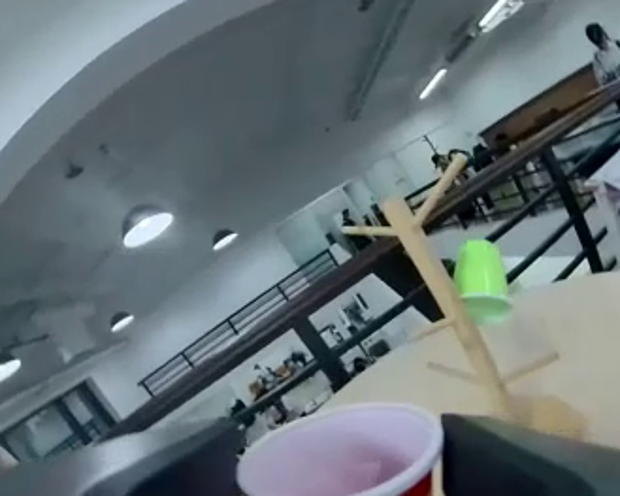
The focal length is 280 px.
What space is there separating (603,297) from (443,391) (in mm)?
333

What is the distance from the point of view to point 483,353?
235 mm

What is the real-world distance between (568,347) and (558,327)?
60 millimetres

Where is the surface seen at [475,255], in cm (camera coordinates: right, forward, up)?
(17.4, 26.9, -0.5)

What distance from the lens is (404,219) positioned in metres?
0.235

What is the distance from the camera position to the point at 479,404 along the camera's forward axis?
33.9cm

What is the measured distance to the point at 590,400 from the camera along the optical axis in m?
0.214

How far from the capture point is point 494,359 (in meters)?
0.405

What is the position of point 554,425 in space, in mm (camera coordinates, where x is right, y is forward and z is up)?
(286, 222, -204)

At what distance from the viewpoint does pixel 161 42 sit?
89.7 cm

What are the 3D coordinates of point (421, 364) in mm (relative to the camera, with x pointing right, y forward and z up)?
(231, 531, -243)

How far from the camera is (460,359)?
466 millimetres

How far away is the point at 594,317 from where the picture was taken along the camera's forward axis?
1.033 feet

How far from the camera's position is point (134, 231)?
2213 millimetres
